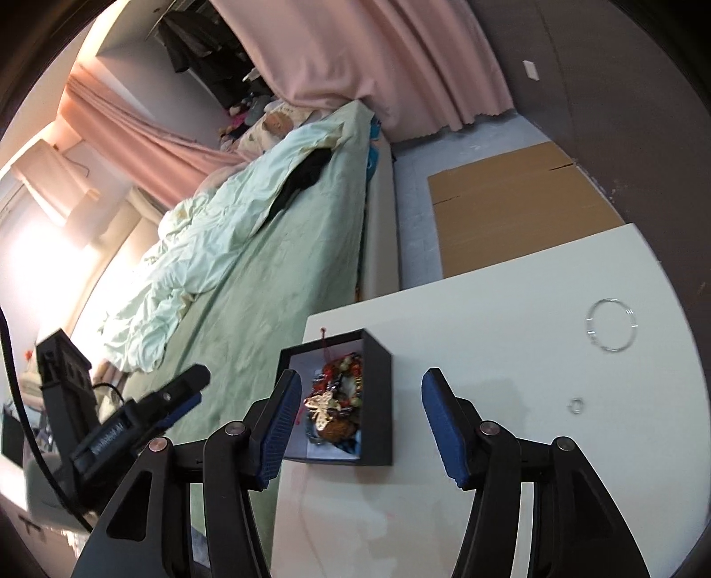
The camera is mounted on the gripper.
The point at (154,214) vs the point at (142,414): how much deeper into the scene is the first?
(A) 167.5 centimetres
(B) 116.2 centimetres
(C) 241.4 centimetres
Answer: (A) 167.5 centimetres
The point at (343,351) — depth?
(A) 16.4 centimetres
(B) 10.2 centimetres
(C) 26.5 centimetres
(D) 6.3 centimetres
Answer: (C) 26.5 centimetres
Any idea how far the point at (201,194) is from the point at (466,368)?
(A) 218.1 centimetres
(B) 147.5 centimetres
Answer: (B) 147.5 centimetres
